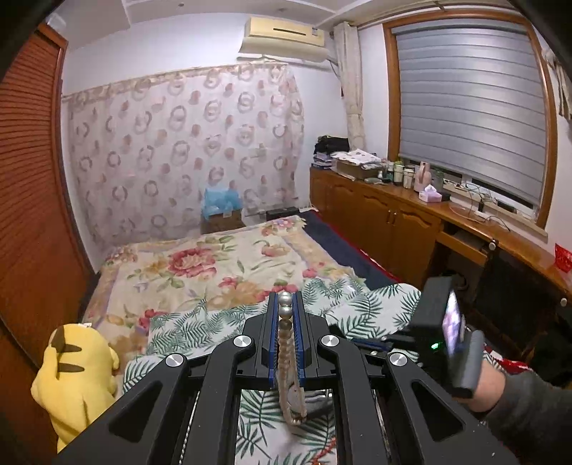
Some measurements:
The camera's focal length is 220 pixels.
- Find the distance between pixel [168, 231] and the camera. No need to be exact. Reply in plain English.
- Pixel [168, 231] has a depth from the camera of 1.9 m.
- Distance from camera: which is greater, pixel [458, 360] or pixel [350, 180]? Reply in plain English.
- Of the two, pixel [458, 360] and pixel [350, 180], the farther is pixel [350, 180].
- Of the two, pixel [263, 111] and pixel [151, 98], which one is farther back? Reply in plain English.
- From the camera's viewpoint, the farther of pixel [263, 111] and pixel [151, 98] is pixel [263, 111].
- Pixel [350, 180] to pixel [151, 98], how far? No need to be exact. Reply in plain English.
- Going straight from pixel [350, 180] to pixel [151, 98] covers 1.9 m.
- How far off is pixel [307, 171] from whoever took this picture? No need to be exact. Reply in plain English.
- The depth of pixel [307, 171] is 2.3 m.
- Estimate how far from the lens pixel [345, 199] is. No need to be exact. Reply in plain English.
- From the viewpoint of this photo, pixel [345, 199] is 1.9 m away.
